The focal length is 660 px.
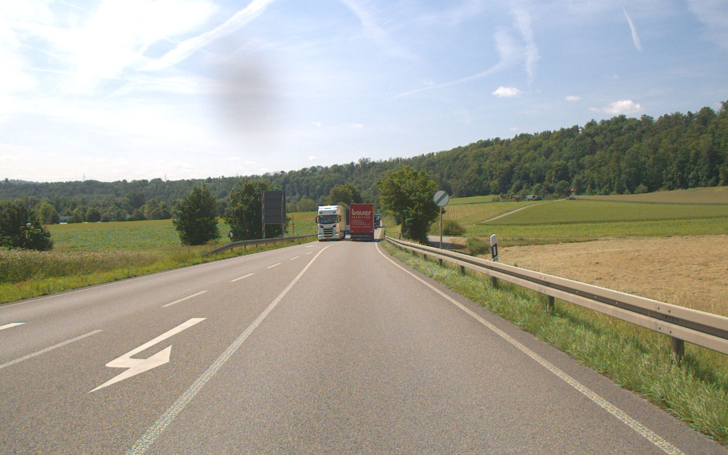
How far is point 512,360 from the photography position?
7.54 meters

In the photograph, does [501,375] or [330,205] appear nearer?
[501,375]

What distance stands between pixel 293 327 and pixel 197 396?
405 centimetres

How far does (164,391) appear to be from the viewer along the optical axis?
241 inches

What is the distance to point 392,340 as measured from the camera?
885cm

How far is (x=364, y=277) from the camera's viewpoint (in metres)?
19.3

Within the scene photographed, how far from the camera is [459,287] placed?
1566 cm

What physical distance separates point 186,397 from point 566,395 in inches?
135

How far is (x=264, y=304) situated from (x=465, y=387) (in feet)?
23.9

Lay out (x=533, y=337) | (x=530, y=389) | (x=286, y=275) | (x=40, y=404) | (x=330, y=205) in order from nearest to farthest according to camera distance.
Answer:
(x=40, y=404)
(x=530, y=389)
(x=533, y=337)
(x=286, y=275)
(x=330, y=205)

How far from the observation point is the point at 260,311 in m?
11.8

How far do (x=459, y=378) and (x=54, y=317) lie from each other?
26.2 ft

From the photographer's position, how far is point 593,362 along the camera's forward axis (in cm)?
735

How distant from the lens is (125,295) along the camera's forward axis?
1530 cm

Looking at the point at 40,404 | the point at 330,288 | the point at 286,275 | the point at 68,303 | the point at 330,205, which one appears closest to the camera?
the point at 40,404

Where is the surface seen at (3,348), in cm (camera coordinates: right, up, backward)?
(-471, -151, -863)

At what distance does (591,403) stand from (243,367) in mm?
3580

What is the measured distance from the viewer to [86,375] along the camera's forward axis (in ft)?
22.3

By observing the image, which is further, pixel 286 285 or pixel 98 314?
pixel 286 285

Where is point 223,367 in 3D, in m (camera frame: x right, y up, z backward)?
(-1.52, -1.44, -7.12)

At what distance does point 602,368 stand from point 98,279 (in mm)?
16889

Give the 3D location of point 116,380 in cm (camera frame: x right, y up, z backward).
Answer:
(-242, -143, -644)
